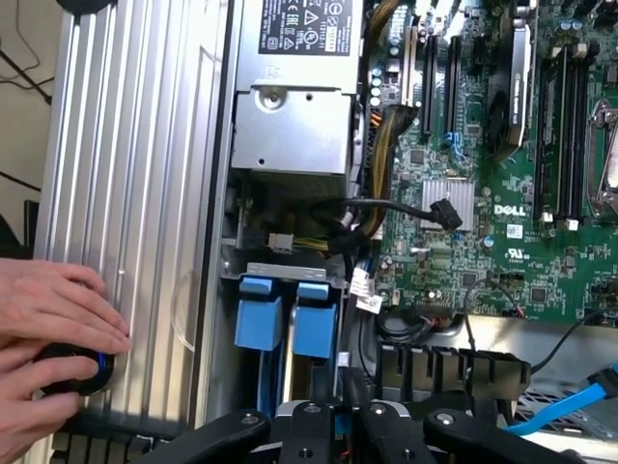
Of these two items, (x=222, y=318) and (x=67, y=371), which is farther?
(x=67, y=371)

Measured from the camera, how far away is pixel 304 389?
0.21m

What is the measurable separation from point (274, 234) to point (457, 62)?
22.9 cm

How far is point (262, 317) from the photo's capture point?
210mm

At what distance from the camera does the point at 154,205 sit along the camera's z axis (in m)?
0.39

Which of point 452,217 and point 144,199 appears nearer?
point 452,217

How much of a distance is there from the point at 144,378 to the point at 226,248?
0.822 feet

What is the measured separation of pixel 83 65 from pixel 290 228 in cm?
30.2

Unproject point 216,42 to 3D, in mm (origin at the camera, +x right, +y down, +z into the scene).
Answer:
(-96, -204, 396)

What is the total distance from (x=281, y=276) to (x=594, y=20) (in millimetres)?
359

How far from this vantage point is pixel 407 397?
0.26 m

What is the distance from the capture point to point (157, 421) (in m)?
0.38

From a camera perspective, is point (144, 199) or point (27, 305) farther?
point (144, 199)

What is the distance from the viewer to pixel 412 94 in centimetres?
33.1

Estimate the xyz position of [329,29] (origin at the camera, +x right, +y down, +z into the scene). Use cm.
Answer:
(1.2, -11.2, 20.5)

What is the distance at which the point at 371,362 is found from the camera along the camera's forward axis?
0.34 metres

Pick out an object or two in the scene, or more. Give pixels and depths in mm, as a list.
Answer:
- ribbed panel [136, 193]: 398 mm
- black knob [89, 386]: 346 mm

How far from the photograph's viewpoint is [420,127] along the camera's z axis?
1.127ft
